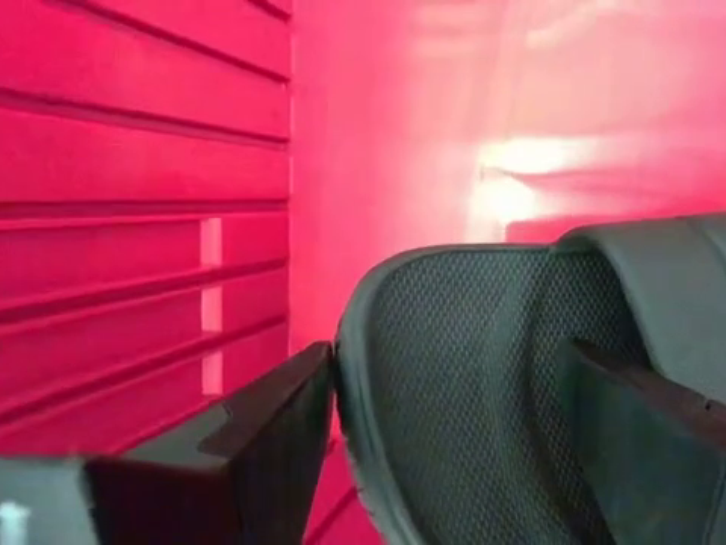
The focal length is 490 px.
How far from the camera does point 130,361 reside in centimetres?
19.5

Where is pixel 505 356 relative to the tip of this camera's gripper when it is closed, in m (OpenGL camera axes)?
(0.013, 0.001, -0.001)

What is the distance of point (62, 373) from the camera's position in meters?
0.172

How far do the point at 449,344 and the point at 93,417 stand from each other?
143 millimetres

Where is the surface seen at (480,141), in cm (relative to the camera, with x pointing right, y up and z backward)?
(5.5, 6.1, -22.5)

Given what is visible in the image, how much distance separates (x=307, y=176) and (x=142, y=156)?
0.092m

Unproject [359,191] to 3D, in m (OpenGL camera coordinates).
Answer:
(-0.001, 0.042, -0.253)

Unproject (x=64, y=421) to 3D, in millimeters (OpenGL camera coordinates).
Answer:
(-101, -51, -174)

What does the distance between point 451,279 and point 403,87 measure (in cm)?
15.2

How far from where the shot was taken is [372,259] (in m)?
0.256

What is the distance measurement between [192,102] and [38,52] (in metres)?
0.060

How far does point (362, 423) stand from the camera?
4.01 inches

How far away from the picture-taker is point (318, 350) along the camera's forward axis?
3.93 inches

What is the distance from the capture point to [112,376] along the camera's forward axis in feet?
0.621

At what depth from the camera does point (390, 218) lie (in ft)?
0.816

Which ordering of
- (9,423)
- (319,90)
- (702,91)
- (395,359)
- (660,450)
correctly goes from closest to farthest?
(660,450) → (395,359) → (9,423) → (702,91) → (319,90)

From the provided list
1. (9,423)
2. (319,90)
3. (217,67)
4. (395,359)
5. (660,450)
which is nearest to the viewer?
(660,450)

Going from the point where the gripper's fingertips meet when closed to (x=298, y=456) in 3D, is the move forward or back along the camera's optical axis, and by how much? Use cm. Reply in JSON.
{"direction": "back", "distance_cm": 2.7}

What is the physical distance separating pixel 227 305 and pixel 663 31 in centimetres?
22.2

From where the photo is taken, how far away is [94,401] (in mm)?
184

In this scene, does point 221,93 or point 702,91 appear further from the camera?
point 221,93

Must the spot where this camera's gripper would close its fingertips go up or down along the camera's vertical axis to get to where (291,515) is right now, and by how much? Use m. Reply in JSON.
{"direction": "down", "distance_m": 0.018}

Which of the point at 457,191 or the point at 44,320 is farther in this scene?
the point at 457,191

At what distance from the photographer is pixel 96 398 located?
184mm

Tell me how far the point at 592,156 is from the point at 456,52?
79 mm

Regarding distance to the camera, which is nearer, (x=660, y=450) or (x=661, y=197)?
(x=660, y=450)

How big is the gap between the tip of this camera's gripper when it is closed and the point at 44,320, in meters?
0.135
